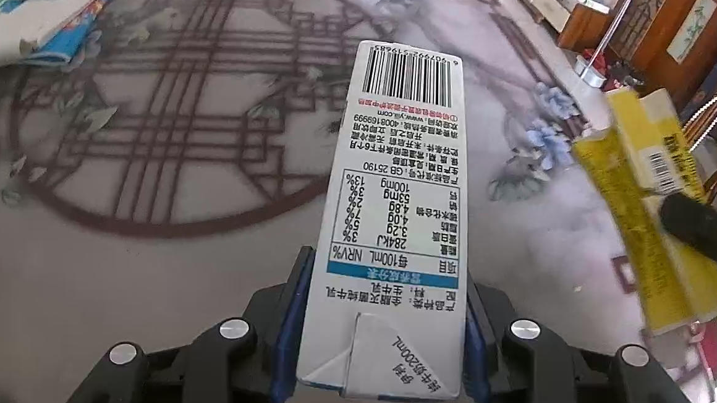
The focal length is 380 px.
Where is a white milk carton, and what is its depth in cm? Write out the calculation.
Location: (398, 219)
Edges: (324, 210), (467, 239)
Size in the image = √((467 − 324)² + (239 − 210)²) = 146 px
Real size ≈ 3.7 cm
Depth = focal length × real size / size in the image = 380 × 3.7 / 146 = 9.6 cm
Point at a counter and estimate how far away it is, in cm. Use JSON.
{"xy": [133, 243], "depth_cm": 20.7}
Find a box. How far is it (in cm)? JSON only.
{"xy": [652, 206], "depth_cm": 13.2}
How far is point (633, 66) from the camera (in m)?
2.01
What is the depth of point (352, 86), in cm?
11.5
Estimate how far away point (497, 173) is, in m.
0.32
